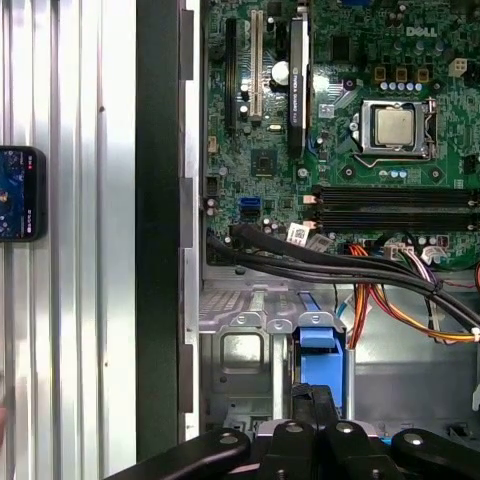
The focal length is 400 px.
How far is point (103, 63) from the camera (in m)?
0.341
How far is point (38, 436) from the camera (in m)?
0.347
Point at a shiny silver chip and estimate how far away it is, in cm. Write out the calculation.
Location: (393, 122)
Endpoints: (375, 126), (414, 126)
Size in pixels = 414 - 375 = 39 px
True size ≈ 3.3 cm
Depth = focal length × true size / size in pixels = 400 × 3.3 / 39 = 33.8 cm
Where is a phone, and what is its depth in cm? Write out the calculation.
Location: (6, 175)
Endpoints: (6, 146), (6, 241)
Size in pixels = 241 - 146 = 95 px
True size ≈ 7.9 cm
Depth = focal length × true size / size in pixels = 400 × 7.9 / 95 = 33.3 cm
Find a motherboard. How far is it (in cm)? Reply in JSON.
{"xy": [351, 114], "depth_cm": 33.4}
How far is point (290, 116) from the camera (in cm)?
26.2
